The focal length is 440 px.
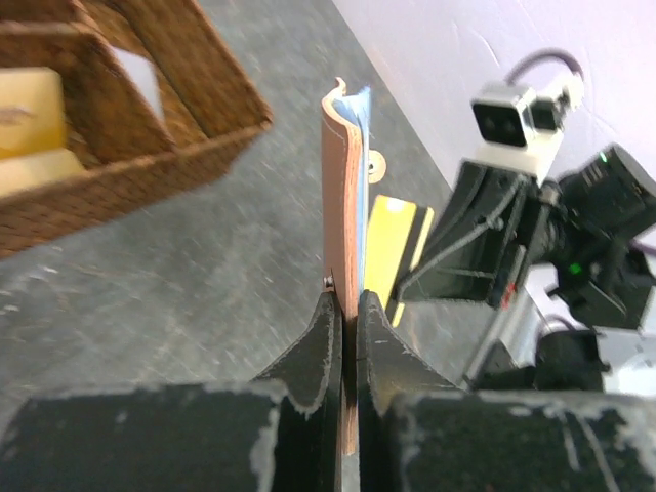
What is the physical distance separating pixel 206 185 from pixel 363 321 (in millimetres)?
316

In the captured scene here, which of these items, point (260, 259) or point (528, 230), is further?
point (260, 259)

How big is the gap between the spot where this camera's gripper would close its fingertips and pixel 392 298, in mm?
149

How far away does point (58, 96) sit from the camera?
305mm

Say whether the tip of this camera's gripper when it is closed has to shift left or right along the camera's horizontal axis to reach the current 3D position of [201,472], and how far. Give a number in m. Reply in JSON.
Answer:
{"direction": "left", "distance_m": 0.017}

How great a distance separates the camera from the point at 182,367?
314 millimetres

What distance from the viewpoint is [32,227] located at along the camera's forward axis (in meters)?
0.255

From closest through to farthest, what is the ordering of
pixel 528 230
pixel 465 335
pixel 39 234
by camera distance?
pixel 39 234, pixel 528 230, pixel 465 335

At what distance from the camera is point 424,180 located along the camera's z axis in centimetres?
70.4

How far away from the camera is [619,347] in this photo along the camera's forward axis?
43.3cm

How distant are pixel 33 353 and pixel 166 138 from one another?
147mm

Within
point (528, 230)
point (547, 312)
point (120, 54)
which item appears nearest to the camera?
point (528, 230)

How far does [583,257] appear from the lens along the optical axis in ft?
1.190

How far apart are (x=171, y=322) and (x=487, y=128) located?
275 millimetres

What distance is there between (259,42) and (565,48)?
1.462 ft

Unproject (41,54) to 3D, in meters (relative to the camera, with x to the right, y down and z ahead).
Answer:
(-0.174, -0.117, 0.280)

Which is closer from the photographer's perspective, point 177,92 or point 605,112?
point 177,92

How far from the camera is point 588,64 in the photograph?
0.622m

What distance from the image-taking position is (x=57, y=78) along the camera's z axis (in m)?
0.312

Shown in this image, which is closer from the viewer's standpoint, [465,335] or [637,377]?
[637,377]

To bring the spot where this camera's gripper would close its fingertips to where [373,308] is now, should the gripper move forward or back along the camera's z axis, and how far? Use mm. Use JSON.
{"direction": "back", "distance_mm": 24}

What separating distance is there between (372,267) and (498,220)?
0.104m

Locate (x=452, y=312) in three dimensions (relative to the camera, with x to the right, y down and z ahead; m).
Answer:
(0.168, 0.089, 0.587)

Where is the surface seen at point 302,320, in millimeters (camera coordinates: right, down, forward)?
(-22, 68, 406)

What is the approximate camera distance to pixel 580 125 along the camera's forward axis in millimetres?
651

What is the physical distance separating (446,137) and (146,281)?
59.8cm

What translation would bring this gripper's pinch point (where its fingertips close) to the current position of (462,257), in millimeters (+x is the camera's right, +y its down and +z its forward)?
(88, -11, 160)
